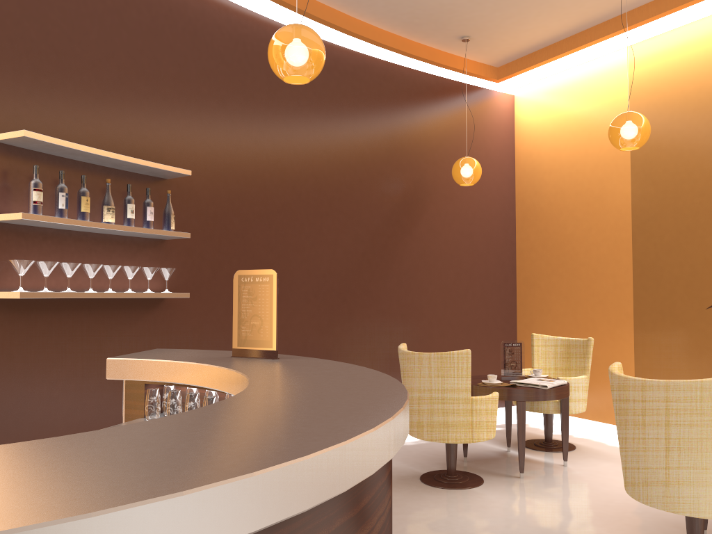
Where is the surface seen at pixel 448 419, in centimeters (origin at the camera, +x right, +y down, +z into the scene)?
(65, 108, 435)

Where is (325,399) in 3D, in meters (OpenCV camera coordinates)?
(-0.09, 0.37, 1.74)

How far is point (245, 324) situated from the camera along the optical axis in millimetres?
2921

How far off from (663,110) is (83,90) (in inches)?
198

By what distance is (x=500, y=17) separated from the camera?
578 centimetres

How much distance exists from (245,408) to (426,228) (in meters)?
5.15

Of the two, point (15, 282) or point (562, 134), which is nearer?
point (15, 282)

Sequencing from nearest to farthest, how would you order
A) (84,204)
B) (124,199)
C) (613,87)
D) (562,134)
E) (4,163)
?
(4,163)
(84,204)
(124,199)
(613,87)
(562,134)

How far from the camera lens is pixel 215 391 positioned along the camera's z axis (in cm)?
265

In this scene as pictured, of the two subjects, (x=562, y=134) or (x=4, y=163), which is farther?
(x=562, y=134)

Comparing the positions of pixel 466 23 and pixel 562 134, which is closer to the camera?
pixel 466 23

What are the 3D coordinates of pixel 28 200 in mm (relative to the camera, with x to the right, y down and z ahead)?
(-1832, -372, 3453)

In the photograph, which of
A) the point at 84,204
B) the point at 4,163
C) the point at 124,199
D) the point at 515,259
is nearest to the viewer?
the point at 4,163

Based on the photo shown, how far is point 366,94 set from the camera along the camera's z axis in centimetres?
615

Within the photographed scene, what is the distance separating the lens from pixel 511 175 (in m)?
7.34

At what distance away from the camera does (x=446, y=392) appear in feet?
14.2

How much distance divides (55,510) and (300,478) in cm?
41

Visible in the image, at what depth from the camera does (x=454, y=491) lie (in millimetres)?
4377

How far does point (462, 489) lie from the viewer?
14.5 ft

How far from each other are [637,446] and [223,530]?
8.91 ft

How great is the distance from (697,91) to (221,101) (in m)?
4.20

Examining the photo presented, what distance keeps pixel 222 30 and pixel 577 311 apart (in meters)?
4.48

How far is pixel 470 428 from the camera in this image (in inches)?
171
